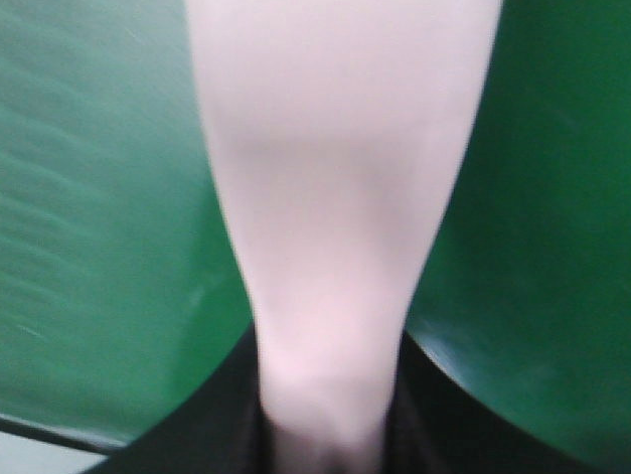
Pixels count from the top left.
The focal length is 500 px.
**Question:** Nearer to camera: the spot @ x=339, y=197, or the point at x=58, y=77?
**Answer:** spot @ x=339, y=197

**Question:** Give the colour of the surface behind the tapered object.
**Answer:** green

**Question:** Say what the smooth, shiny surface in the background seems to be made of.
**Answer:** It seems to be made of glossy plastic, though the blur makes it hard to be certain.

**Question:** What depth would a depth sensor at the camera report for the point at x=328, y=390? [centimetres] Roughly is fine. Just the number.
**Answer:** 9

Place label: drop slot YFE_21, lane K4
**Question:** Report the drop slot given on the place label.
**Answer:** YFE_21

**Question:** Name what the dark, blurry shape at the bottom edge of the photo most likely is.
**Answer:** part of the gripper

